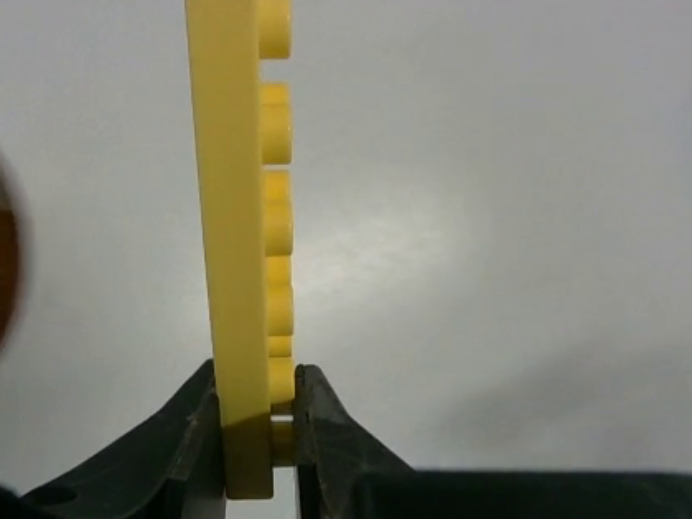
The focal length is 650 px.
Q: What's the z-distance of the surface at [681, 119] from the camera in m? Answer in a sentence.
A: The estimated depth of the surface at [681, 119] from the camera is 0.457 m.
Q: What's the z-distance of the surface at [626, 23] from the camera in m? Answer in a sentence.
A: The estimated depth of the surface at [626, 23] from the camera is 0.448 m.
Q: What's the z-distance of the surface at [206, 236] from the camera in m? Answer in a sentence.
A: The estimated depth of the surface at [206, 236] from the camera is 0.105 m.
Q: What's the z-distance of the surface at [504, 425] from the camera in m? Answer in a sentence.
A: The estimated depth of the surface at [504, 425] from the camera is 0.387 m.
